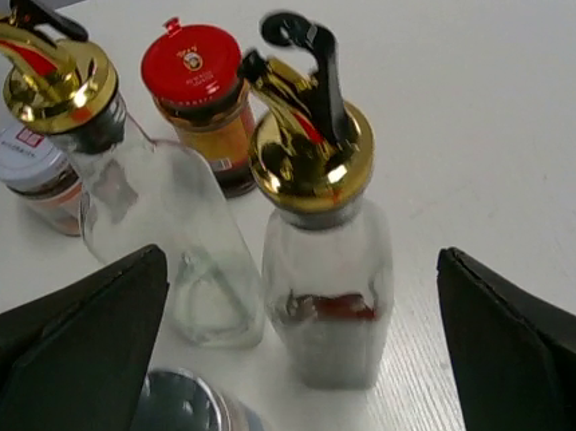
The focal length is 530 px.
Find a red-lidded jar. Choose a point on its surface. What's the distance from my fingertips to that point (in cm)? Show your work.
Where the fingertips would meet: pixel (301, 259), depth ≈ 14.9 cm
Red-lidded jar: pixel (190, 64), depth ≈ 33.6 cm
Forward = object depth - fingertip depth = 33.6 - 14.9 = 18.7 cm
Right of the fingertips ≈ -7.9 cm
Down from the fingertips ≈ -10.4 cm
Total distance = √(forward² + right² + down²) = √(18.7² + (-7.9)² + (-10.4)²) = 22.8 cm
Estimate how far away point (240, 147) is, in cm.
39.4
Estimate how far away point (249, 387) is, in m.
0.370
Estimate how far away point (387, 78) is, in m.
0.495
